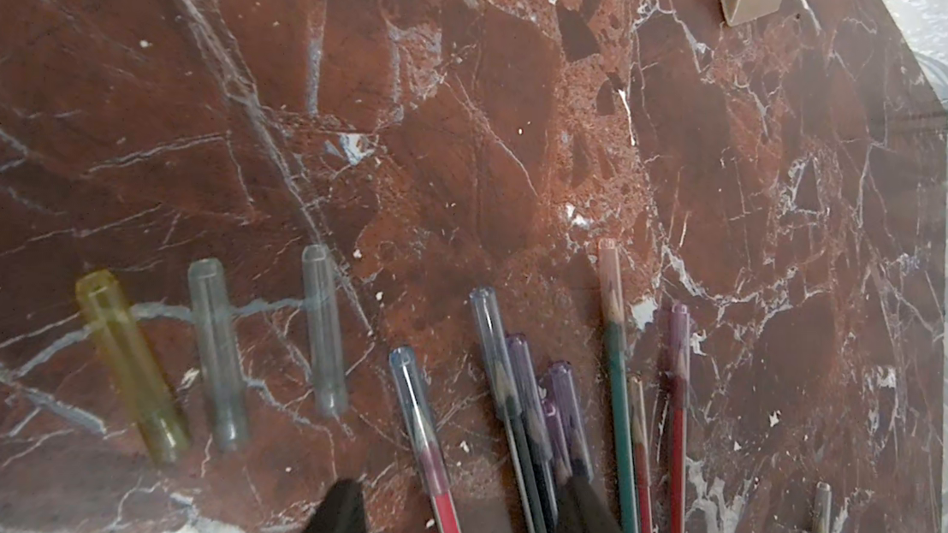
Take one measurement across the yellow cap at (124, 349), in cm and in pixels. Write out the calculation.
True size ≈ 4.9 cm
Edge pixels: (87, 273), (176, 457)
Size in pixels = sqrt((176 - 87)^2 + (457 - 273)^2) = 204 px
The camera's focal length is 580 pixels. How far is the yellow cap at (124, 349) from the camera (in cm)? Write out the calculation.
Distance = focal length * true size / size in pixels = 580 * 4.9 / 204 = 13.9 cm
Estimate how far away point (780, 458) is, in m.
0.365
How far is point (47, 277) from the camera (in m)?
0.136
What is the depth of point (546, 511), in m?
0.223
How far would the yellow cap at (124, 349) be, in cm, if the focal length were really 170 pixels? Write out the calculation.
Distance = focal length * true size / size in pixels = 170 * 4.9 / 204 = 4.1 cm
